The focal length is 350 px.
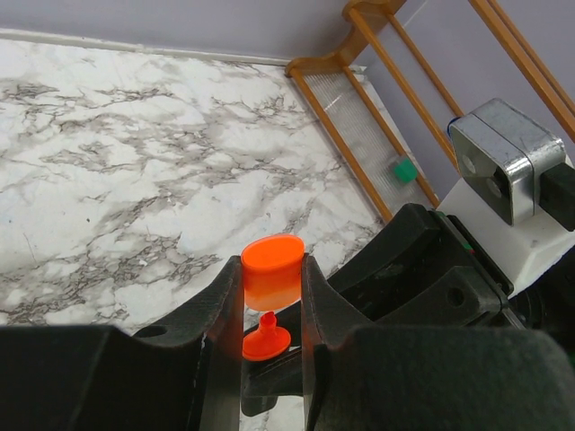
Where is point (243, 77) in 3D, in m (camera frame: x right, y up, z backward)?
(-0.081, 0.246, -0.608)

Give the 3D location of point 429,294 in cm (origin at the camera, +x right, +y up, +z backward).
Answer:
(6.2, -3.3, -15.6)

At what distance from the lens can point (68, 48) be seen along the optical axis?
17.61 inches

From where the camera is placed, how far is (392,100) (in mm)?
818

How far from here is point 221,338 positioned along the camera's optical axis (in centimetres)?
8.7

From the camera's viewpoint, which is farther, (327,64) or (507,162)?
(327,64)

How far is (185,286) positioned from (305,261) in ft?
0.96

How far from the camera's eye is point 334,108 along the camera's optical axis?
2.342ft

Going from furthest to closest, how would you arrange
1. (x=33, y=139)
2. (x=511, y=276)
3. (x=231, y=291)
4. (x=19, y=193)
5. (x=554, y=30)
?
(x=554, y=30), (x=33, y=139), (x=19, y=193), (x=511, y=276), (x=231, y=291)

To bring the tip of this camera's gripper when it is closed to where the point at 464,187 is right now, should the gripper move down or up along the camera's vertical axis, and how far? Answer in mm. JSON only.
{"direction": "up", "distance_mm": 36}

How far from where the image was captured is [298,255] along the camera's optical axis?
5.46 inches

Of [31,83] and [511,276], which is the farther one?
[31,83]

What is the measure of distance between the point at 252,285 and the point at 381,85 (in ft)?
2.65

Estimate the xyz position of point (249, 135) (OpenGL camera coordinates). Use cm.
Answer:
(-6.5, 13.3, -55.3)

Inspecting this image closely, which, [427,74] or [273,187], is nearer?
[273,187]

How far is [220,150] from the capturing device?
1.671 feet

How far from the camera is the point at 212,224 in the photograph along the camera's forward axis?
44.9 centimetres

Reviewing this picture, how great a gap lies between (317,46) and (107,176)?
0.51 m

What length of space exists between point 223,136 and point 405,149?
45.2cm

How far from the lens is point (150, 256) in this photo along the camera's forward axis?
390 mm

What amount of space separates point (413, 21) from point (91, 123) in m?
0.70

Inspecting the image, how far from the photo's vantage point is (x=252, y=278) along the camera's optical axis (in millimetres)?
136

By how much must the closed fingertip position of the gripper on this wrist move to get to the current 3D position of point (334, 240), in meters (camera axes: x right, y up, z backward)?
(0.076, -0.013, -0.404)

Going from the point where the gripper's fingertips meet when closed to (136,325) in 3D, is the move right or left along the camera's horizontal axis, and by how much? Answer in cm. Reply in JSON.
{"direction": "left", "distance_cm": 14.8}

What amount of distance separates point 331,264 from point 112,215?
11.88 inches

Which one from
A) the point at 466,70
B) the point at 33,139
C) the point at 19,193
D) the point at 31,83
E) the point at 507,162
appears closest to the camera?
the point at 507,162

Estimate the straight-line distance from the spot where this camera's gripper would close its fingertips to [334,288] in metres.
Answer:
0.05
